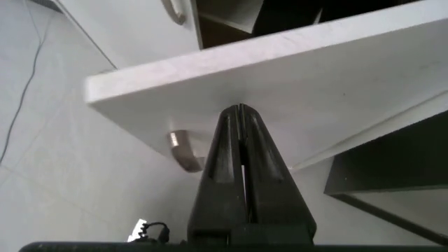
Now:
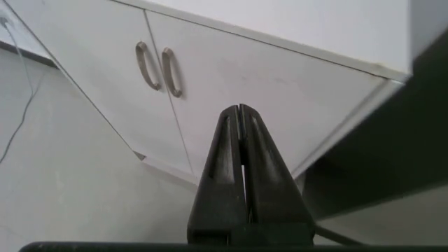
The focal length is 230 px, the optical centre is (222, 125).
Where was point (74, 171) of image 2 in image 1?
[89, 127]
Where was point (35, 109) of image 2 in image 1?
[44, 60]
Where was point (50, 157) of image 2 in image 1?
[64, 112]
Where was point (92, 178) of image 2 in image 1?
[108, 135]
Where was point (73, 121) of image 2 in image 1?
[84, 74]
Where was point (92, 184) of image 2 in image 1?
[108, 142]
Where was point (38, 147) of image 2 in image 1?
[51, 101]
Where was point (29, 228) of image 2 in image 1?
[50, 182]
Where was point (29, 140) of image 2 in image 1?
[42, 93]
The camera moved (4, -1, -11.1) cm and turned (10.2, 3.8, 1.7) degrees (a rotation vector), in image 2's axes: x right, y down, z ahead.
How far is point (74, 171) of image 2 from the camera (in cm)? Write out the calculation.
Same point in image 1: (89, 127)
Lens distortion: small
Without the rotation = (89, 127) rotated by (-10.2, -3.8, -1.7) degrees = (66, 174)
Shift in x = 66 − 74 = -8 px, too small to triangulate
Depth ≈ 102.9 cm
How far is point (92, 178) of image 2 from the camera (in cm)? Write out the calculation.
Same point in image 1: (108, 135)
Lens distortion: small
Without the rotation = (108, 135) rotated by (-10.2, -3.8, -1.7) degrees = (86, 182)
Shift in x = 86 − 92 = -6 px, too small to triangulate
Depth ≈ 101.4 cm
